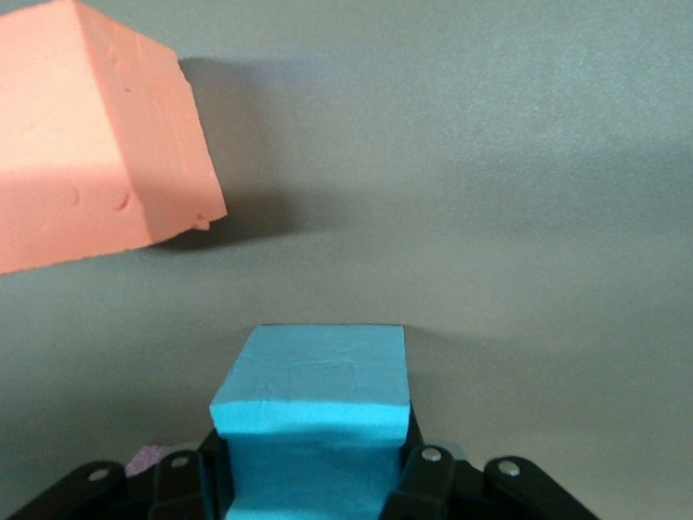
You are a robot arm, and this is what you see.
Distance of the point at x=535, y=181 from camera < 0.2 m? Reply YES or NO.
YES
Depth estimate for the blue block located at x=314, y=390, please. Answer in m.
0.124 m
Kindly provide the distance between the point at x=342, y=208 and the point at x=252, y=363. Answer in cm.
6.6 cm
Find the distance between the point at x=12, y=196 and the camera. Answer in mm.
109 mm
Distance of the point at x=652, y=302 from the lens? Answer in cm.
16.1 cm
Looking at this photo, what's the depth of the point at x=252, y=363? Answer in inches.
5.6 in
